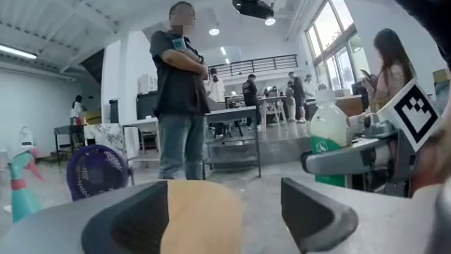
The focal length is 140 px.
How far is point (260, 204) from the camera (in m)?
0.95
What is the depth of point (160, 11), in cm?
209.3
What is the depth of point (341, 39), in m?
3.65
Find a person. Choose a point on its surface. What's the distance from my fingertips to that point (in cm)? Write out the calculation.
Where the fingertips would meet: pixel (232, 176), depth ≈ 11.0 cm
Person: pixel (179, 96), depth ≈ 79.4 cm
Forward = object depth − fingertip depth = 79.4 − 11.0 = 68.4 cm
Right of the fingertips ≈ -26.0 cm
Down from the fingertips ≈ -14.3 cm
Straight-line distance = √(forward² + right² + down²) = √(68.4² + (-26.0)² + (-14.3)²) = 74.6 cm
